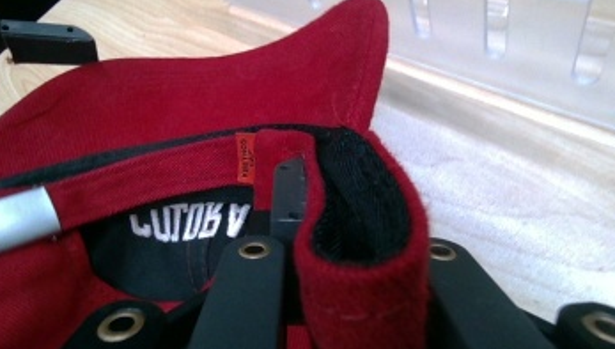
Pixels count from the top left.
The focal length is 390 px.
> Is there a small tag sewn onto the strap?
Yes, there is.
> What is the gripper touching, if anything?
It is touching a red cap with a black lining.
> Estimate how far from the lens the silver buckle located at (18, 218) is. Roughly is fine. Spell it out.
Fifteen centimetres.
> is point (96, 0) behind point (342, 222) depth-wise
Yes.
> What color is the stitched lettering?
White
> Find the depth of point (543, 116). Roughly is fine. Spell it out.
Twenty centimetres.
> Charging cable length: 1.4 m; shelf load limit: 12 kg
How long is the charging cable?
1.4 m
